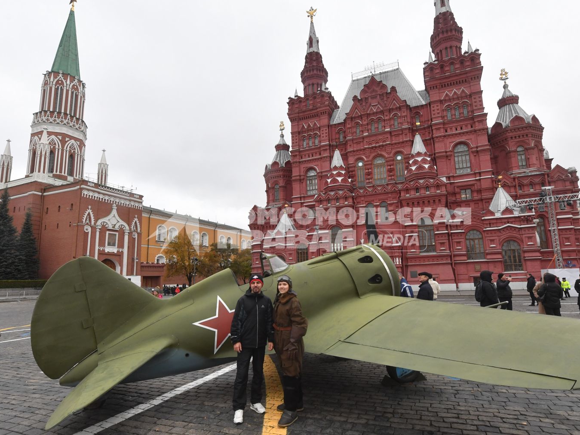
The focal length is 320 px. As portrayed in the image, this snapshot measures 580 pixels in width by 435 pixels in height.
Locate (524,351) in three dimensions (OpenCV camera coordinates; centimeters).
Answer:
(230, 131, 294)

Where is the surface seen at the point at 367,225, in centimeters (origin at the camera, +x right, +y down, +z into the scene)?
(697, 78, 2785)

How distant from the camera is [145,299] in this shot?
5.47 m

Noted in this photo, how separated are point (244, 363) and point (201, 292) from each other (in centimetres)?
146

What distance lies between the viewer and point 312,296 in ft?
19.7

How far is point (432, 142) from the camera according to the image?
37.6m

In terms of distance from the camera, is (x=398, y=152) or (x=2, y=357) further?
(x=398, y=152)

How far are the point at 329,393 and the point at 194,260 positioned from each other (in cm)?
3937

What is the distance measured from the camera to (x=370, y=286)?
21.9ft

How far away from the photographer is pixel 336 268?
6.53 metres

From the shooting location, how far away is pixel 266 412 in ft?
15.7

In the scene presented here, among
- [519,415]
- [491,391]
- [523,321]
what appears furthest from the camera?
[491,391]

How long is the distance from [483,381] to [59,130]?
63684 millimetres

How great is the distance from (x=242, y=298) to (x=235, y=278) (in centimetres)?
99

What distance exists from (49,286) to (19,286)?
43.4m

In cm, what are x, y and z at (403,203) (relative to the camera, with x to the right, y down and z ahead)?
(1257, -153, 3431)

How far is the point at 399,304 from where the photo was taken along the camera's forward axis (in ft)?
17.1

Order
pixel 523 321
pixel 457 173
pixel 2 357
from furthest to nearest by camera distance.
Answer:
pixel 457 173, pixel 2 357, pixel 523 321

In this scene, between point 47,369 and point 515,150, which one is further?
point 515,150

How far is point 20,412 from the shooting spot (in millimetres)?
5184

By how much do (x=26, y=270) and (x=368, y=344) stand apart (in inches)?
2032

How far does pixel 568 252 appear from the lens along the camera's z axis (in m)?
28.3

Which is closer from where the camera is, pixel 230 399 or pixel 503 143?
pixel 230 399
